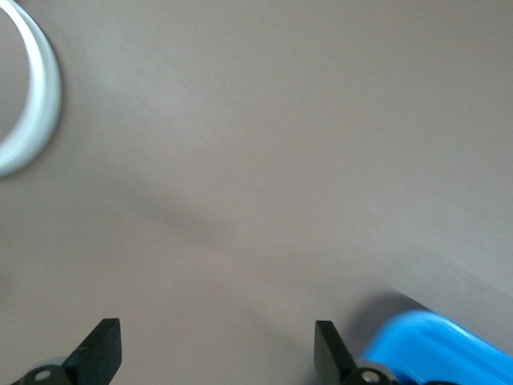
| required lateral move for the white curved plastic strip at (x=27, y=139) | left |
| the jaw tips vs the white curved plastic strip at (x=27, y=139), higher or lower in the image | lower |
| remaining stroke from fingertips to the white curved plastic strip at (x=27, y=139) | 136 mm |
